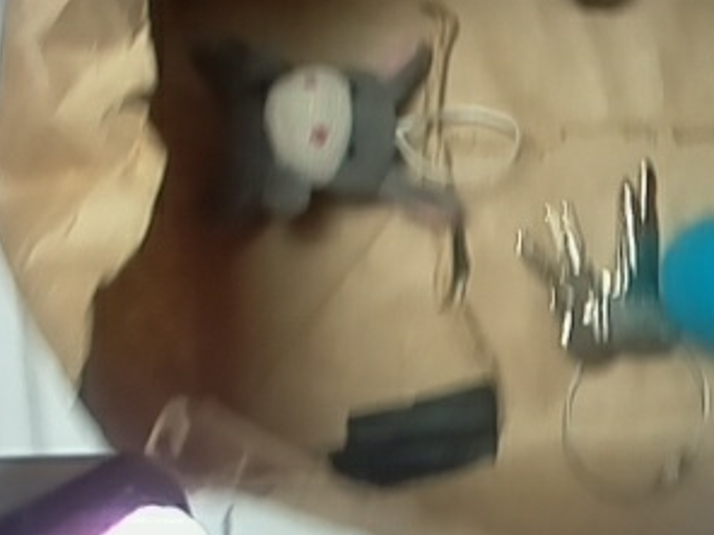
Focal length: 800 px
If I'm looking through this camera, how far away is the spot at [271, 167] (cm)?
23.3 centimeters
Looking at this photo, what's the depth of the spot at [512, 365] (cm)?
25.6 centimeters
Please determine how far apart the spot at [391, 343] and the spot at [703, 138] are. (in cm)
12.3 centimeters
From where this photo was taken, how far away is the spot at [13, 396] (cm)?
28.4 centimeters
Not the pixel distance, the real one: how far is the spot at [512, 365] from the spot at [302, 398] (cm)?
6.9 centimeters
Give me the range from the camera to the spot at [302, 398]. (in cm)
26.4 centimeters
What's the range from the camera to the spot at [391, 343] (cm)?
26.0 centimeters
